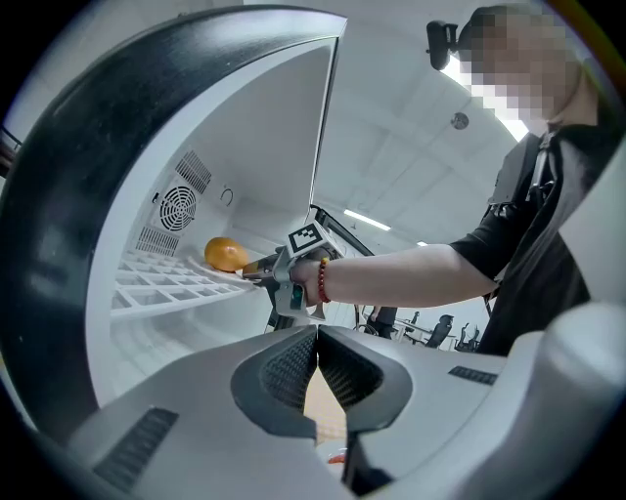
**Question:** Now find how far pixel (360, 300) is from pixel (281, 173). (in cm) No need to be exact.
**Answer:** Somewhere around 27 cm.

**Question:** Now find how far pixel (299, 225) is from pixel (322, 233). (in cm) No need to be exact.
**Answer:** Somewhere around 19 cm.

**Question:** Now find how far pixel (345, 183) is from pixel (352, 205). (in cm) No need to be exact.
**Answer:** Somewhere around 89 cm.

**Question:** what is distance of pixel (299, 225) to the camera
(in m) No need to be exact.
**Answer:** The camera is 0.41 m from pixel (299, 225).

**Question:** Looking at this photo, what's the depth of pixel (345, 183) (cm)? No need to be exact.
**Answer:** The camera is 358 cm from pixel (345, 183).

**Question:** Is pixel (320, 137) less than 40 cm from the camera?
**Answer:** Yes

